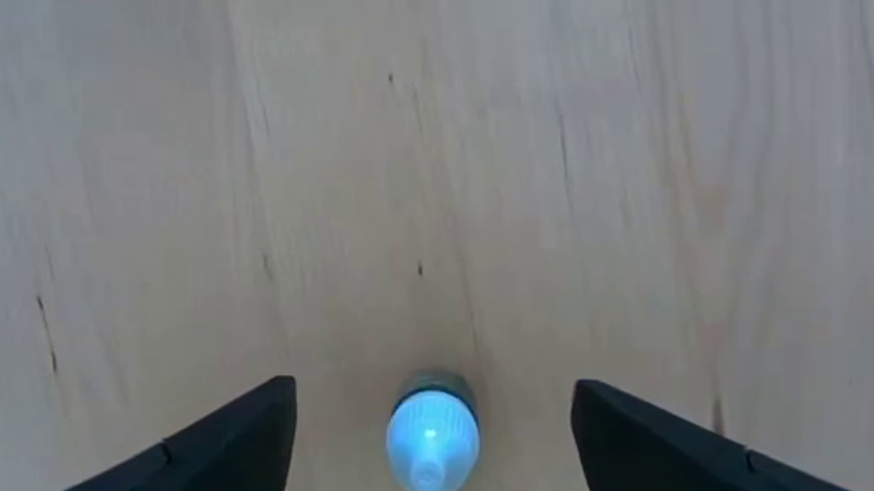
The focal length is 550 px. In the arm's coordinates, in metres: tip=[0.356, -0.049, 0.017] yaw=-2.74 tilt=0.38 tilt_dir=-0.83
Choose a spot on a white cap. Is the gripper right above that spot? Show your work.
White cap: at (431, 444)
Where the gripper would land: (432, 401)
Error right in the picture ≈ 0.000 m
Error up in the picture ≈ -0.005 m
Picture right, in the arm's axes = (cos(yaw), sin(yaw)) = (cos(-2.74), sin(-2.74)) = (-0.920, -0.391)
Picture up, in the arm's axes = (-sin(yaw), cos(yaw)) = (0.391, -0.920)
Move = error right * picture right + error up * picture up = 0.000 * (-0.920, -0.391) + (-0.005) * (0.391, -0.920) = (-0.002, 0.005) m
New position = tip + move = (0.356, -0.049) + (-0.002, 0.005) = (0.354, -0.044) m
Distance to move = sqrt((-0.002)^2 + 0.005^2) = 0.005 m
Lined up (within 0.02 m)? 0.005 < 0.02, so yes
